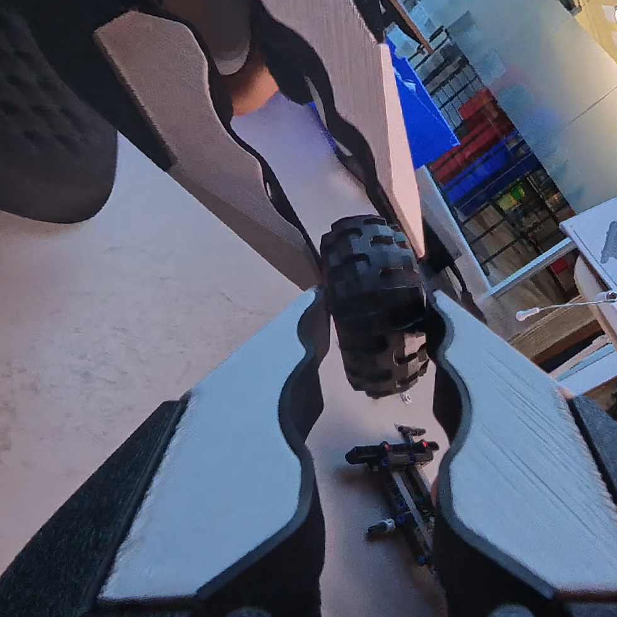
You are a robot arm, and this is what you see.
1. Tell me the distance between the camera and the tyre near (377, 304). Use inches.
The camera is separated from the tyre near (377, 304) by 5.2 inches.
2. Which one is farther, camera-wise: pixel (300, 532) or pixel (336, 413)?
Given pixel (300, 532) and pixel (336, 413), the farther one from the lens is pixel (336, 413).
3. Estimate depth: pixel (427, 585). Use inches.
From where the picture was taken, pixel (427, 585) is about 10.8 inches away.
4. Depth reading at pixel (239, 598), in inches?
From where the picture was taken, pixel (239, 598) is about 2.5 inches away.
